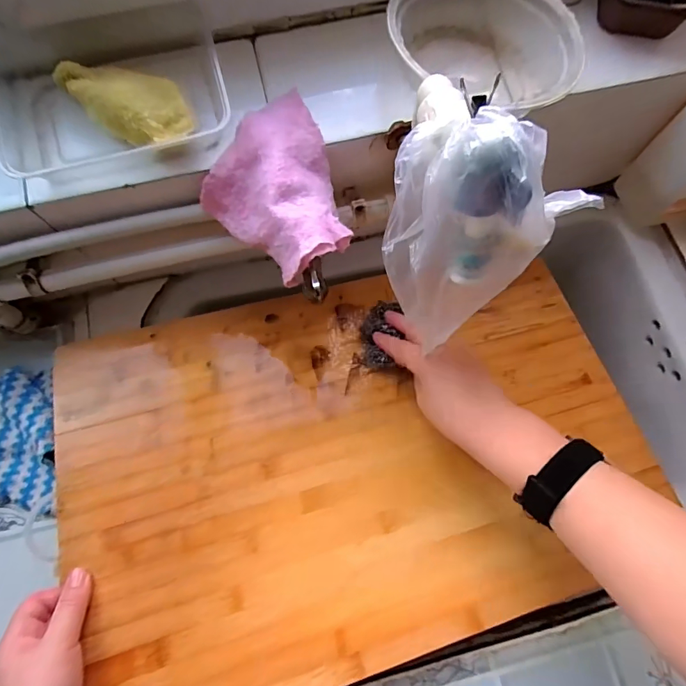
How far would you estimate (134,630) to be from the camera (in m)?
0.337

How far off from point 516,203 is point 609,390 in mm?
313

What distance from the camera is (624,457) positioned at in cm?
43.4

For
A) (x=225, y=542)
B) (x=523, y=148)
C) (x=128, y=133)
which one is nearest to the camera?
(x=523, y=148)

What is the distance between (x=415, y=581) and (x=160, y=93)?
446 millimetres

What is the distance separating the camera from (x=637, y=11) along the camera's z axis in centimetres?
36.1

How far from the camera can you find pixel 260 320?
18.01 inches

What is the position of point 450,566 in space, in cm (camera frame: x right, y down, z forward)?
(9.4, 19.7, 38.0)

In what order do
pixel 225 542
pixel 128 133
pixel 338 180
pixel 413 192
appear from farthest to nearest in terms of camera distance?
1. pixel 338 180
2. pixel 225 542
3. pixel 128 133
4. pixel 413 192

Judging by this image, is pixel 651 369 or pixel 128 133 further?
pixel 651 369

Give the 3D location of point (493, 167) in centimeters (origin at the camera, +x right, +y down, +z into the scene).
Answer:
(8.0, -9.3, 22.9)

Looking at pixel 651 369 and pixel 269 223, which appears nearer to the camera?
pixel 269 223

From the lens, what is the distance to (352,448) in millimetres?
409

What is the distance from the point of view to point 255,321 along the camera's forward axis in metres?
0.456

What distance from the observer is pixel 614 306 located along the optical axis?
0.544m

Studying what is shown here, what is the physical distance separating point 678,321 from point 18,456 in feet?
2.310

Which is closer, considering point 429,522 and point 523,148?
point 523,148

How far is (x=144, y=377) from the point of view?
423 millimetres

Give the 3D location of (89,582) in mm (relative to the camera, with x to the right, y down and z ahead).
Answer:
(-201, 190, 343)

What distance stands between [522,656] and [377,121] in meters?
0.497

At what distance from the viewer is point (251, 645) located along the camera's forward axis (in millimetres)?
344

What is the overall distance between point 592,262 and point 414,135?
400 millimetres

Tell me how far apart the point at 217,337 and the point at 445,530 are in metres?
0.285
